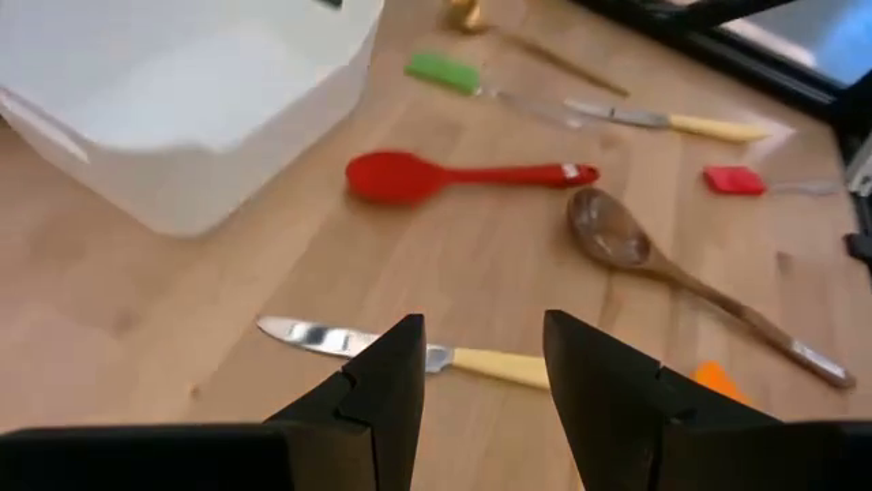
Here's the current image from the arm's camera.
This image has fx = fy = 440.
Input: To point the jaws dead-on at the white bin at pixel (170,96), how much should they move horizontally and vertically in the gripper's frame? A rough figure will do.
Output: left 0.19 m and up 0.05 m
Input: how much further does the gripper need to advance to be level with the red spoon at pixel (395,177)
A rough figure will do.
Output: about 0.19 m
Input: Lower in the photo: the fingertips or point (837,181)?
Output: the fingertips
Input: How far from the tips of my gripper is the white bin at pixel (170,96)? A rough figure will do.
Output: about 0.29 m
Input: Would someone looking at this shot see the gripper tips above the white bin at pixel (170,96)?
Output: no
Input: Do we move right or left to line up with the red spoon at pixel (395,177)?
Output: left
